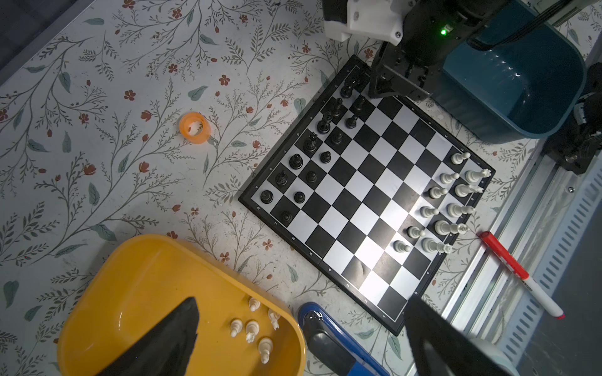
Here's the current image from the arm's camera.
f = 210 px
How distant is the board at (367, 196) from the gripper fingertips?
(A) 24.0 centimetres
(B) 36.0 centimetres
A
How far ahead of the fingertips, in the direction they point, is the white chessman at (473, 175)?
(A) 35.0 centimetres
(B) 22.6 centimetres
B
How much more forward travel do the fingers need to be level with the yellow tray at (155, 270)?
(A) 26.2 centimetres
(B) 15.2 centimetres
B
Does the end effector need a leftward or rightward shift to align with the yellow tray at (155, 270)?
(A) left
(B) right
A
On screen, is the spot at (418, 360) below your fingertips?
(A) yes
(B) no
A
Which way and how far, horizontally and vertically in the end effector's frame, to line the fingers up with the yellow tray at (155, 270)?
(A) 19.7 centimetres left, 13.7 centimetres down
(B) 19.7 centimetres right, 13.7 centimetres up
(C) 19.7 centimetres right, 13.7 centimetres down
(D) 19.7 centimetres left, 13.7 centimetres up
A
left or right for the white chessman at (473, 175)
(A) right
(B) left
A
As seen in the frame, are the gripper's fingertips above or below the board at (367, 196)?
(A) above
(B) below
B
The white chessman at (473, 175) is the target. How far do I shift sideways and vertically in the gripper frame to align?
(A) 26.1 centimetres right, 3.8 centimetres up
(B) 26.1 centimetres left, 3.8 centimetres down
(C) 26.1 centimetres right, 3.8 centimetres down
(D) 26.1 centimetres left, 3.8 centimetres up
C
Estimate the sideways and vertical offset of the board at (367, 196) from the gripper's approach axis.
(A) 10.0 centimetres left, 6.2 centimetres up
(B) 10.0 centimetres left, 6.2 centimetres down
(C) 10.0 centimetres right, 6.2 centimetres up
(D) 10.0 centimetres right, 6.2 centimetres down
D
